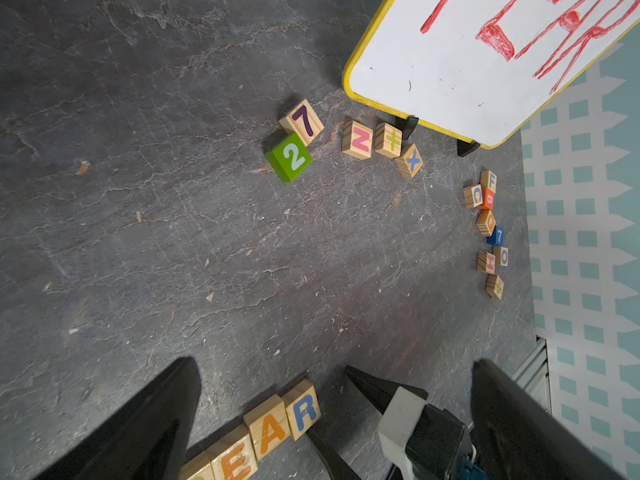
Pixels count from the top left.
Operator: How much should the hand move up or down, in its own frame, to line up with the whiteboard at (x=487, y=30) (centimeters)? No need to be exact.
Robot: 11 centimeters up
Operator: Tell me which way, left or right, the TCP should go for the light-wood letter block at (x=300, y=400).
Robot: left
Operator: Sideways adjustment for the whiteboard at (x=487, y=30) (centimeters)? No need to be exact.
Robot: 15 centimeters right
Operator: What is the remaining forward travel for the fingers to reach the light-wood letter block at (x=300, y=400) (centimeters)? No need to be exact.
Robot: 9 centimeters
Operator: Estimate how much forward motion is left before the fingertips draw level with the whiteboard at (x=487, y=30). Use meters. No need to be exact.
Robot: 0.26 meters
